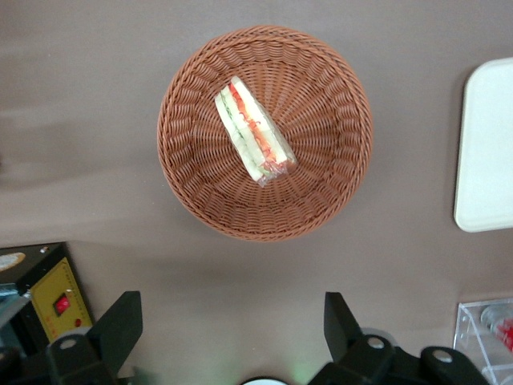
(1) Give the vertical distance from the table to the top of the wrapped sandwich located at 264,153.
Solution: About 13.3 centimetres
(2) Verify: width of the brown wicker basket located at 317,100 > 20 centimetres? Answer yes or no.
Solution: Yes
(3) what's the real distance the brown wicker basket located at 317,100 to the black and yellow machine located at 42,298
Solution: About 50.2 centimetres
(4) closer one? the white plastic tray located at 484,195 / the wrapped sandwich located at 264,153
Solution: The wrapped sandwich
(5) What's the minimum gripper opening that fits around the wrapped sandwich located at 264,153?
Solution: About 5.6 centimetres
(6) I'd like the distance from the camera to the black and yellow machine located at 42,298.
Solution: About 46.6 centimetres
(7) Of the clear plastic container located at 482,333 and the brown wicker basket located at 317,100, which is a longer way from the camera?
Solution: The clear plastic container
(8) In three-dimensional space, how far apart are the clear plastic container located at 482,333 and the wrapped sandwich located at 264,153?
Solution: About 57.2 centimetres
